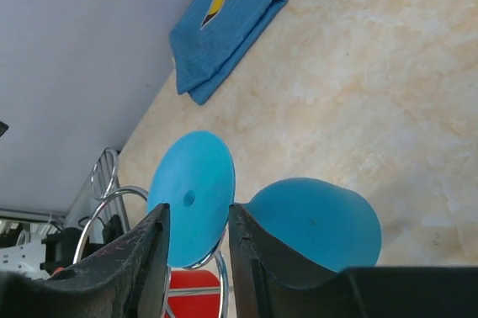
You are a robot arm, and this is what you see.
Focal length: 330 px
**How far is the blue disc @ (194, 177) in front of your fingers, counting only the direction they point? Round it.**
approx. 3 centimetres

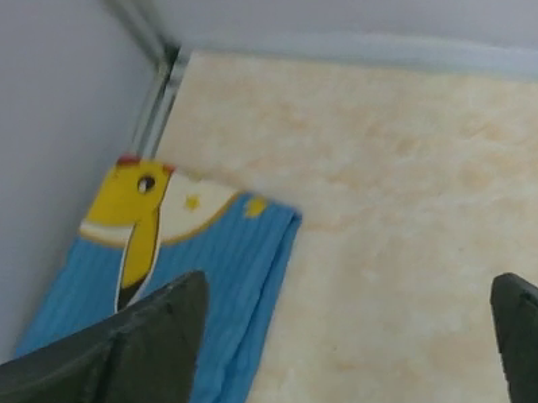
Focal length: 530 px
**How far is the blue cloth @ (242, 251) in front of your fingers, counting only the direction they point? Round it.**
approx. 21 centimetres

